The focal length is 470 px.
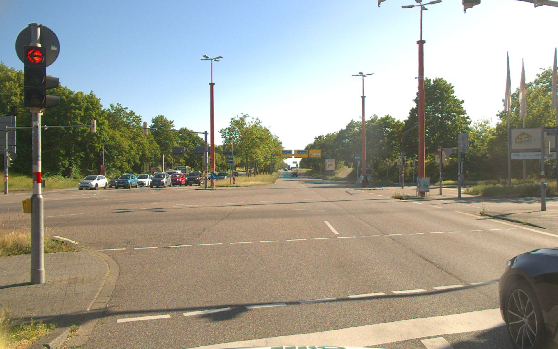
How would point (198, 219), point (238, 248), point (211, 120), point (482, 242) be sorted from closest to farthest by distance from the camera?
1. point (238, 248)
2. point (482, 242)
3. point (198, 219)
4. point (211, 120)

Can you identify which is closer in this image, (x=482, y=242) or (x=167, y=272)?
(x=167, y=272)

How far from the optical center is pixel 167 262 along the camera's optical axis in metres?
8.28

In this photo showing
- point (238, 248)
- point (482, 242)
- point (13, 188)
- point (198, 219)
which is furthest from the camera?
point (13, 188)

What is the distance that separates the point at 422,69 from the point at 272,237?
24.1m

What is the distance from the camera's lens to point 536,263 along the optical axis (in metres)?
3.96

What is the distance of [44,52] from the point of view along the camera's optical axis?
6.43 m

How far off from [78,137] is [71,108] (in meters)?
4.70

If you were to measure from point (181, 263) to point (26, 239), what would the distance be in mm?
3636

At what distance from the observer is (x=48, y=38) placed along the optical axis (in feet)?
22.2

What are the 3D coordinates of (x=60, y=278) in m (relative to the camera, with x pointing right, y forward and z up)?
(-3.32, 7.00, -1.52)

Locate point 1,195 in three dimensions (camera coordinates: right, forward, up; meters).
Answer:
(-9.81, 16.32, -0.77)

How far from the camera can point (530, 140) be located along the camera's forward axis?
34.7 m

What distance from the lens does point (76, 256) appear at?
29.0 ft

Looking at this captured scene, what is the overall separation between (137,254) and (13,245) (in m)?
2.60

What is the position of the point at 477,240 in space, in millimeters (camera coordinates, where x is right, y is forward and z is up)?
(4680, 11342, -1591)

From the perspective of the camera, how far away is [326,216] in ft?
55.4

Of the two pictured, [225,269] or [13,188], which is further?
[13,188]

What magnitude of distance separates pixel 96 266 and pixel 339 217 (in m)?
10.1

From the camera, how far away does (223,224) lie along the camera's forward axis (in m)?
14.2

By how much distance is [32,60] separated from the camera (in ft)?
20.7

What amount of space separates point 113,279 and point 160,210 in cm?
1224
